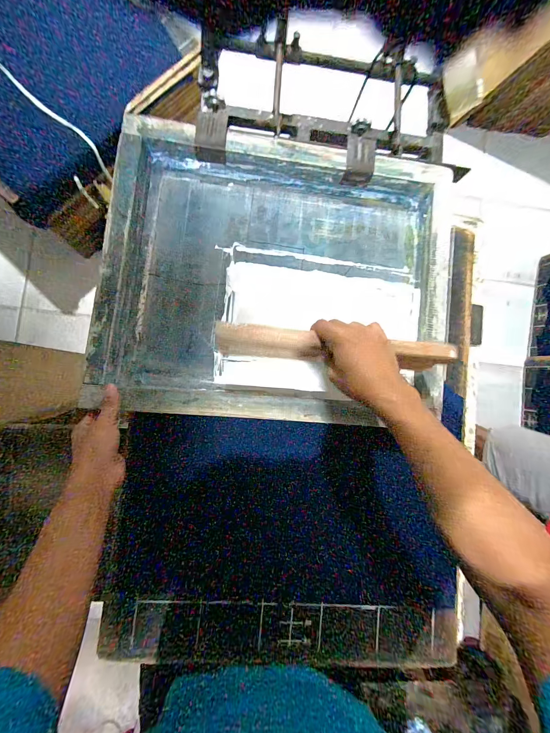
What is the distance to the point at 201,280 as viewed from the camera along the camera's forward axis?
1.643ft

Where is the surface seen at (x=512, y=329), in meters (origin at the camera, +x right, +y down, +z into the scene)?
(1.261, -0.203, 1.565)

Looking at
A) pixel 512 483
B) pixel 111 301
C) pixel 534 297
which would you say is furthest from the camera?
pixel 534 297

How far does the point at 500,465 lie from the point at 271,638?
30.20 inches

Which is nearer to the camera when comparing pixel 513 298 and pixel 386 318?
pixel 386 318

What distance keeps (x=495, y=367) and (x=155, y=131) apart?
1.869 meters

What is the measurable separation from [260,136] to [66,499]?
60.5 cm

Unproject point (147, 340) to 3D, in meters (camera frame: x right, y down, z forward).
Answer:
(-0.216, -0.046, 0.483)

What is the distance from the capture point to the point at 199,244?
19.80 inches

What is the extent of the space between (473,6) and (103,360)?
825 mm

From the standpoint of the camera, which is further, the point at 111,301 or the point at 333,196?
the point at 333,196

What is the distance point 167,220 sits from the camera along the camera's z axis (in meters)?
0.494

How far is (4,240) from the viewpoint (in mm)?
1203

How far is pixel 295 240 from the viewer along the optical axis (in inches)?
20.35

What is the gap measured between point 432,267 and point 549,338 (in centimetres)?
138.6

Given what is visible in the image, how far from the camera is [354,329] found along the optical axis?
1.165 ft

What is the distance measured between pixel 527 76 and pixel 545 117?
0.774 ft

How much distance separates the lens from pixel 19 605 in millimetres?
279

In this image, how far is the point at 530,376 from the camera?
4.844ft

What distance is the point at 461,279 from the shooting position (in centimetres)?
56.6

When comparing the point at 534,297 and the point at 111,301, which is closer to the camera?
the point at 111,301

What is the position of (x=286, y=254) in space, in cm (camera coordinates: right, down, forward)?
(1.9, -20.2, 51.3)

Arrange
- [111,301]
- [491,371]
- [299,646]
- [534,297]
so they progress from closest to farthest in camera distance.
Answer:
[111,301] → [299,646] → [534,297] → [491,371]
